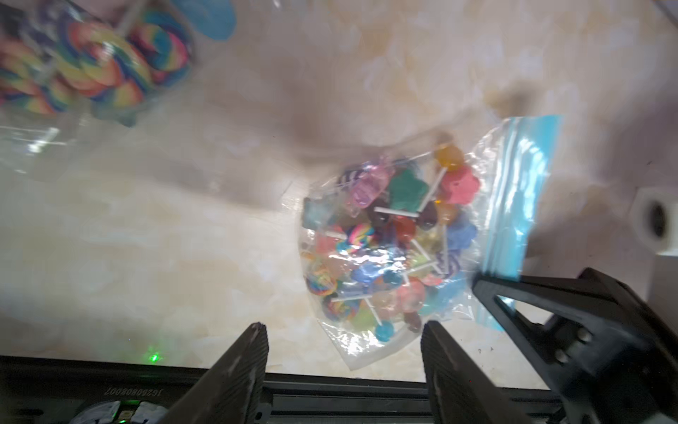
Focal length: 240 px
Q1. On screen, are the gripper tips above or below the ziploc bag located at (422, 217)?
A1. The gripper tips appear below the ziploc bag located at (422, 217) in the photo.

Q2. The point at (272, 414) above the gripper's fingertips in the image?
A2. No.

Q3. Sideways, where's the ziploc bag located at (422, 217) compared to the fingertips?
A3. 1.8 in right.

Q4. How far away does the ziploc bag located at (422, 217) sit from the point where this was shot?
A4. Looks like 5.4 in.

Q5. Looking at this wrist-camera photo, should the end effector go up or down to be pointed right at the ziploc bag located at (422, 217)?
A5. Up, in its own frame.

